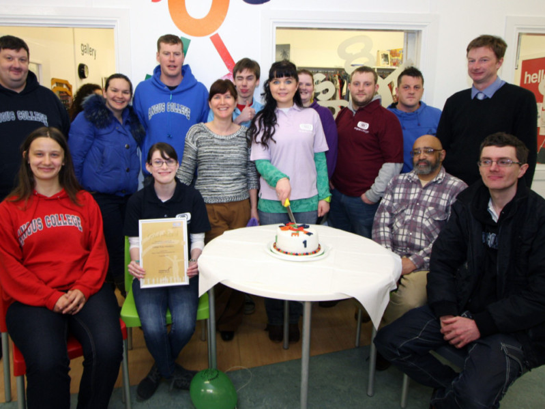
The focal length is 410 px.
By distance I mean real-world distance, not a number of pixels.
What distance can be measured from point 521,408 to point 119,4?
367cm

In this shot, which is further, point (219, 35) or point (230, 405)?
point (219, 35)

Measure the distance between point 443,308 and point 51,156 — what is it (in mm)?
1946

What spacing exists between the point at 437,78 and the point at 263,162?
1.99 metres

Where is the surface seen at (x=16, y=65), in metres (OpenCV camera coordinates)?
(-1.45, -0.79, 2.27)

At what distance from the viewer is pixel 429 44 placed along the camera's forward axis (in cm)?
345

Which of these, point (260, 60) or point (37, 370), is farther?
point (260, 60)

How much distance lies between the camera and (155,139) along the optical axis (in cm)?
281

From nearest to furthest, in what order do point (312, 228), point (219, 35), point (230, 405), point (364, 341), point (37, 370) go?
point (37, 370)
point (230, 405)
point (312, 228)
point (364, 341)
point (219, 35)

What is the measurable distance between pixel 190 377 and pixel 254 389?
0.35m

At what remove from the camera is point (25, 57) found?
2.32 meters

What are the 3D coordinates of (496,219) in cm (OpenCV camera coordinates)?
(101, 7, 187)

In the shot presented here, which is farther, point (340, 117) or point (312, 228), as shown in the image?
point (340, 117)

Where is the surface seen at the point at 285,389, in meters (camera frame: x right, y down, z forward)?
(0.07, 0.99, 2.19)

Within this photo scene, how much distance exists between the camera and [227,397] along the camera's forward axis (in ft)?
6.13

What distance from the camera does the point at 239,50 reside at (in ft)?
10.8

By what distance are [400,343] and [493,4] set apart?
306 cm

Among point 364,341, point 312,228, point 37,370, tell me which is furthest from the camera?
point 364,341

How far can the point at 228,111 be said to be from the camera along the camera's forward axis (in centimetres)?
244

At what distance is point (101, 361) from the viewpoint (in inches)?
68.0

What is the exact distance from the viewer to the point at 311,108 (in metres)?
2.55

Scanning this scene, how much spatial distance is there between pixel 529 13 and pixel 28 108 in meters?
3.93

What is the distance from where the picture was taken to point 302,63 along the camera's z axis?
14.7 ft
